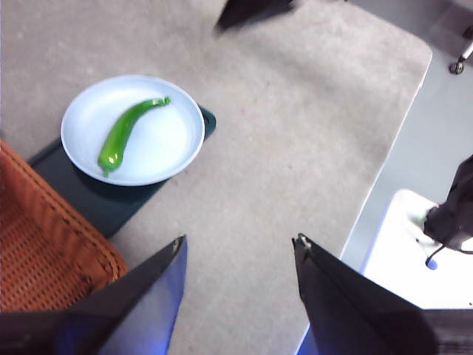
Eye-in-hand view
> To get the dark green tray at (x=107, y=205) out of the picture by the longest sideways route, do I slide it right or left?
right
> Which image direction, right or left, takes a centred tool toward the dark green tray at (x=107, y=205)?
left
